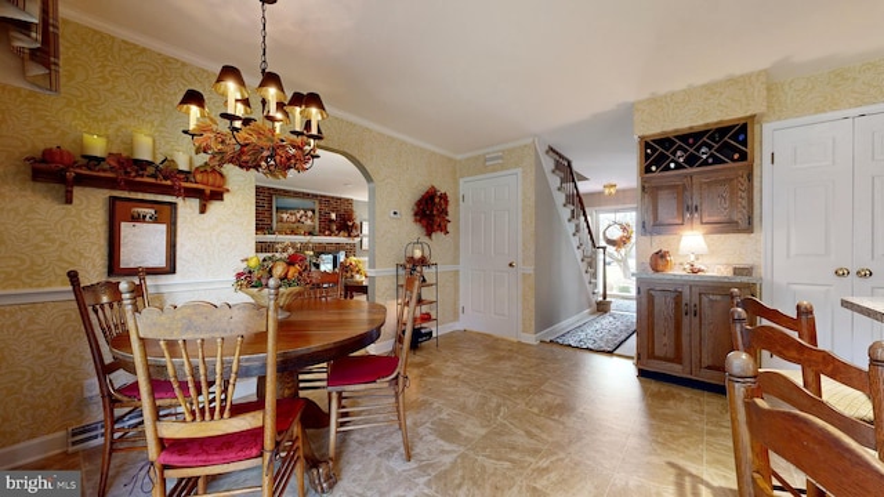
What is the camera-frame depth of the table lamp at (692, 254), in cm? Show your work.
Edge pixels: (692, 230), (692, 273)
Actual span across the view ≈ 38.7 cm
Apparent span = 273 - 230 = 43 px
Focal length ≈ 320 px
Distance = focal length · actual span / apparent span = 320 · 38.7 / 43 = 288.0 cm
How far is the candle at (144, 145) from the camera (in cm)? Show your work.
Edge pixels: (143, 133), (143, 161)
Actual span across the view ≈ 18.1 cm
Apparent span = 161 - 133 = 28 px
Distance = focal length · actual span / apparent span = 320 · 18.1 / 28 = 206.9 cm
